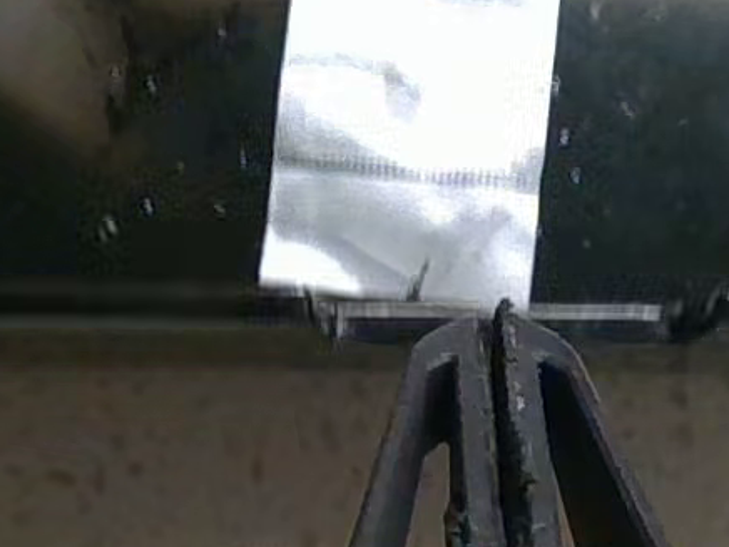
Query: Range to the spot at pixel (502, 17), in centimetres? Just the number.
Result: 16.4
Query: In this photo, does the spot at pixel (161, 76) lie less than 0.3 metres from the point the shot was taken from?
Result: Yes
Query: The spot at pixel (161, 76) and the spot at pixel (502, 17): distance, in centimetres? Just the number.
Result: 5.1
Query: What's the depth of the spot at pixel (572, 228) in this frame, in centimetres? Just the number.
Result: 15.6
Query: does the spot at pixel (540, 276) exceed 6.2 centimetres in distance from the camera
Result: Yes
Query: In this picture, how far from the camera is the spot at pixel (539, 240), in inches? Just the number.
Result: 6.1
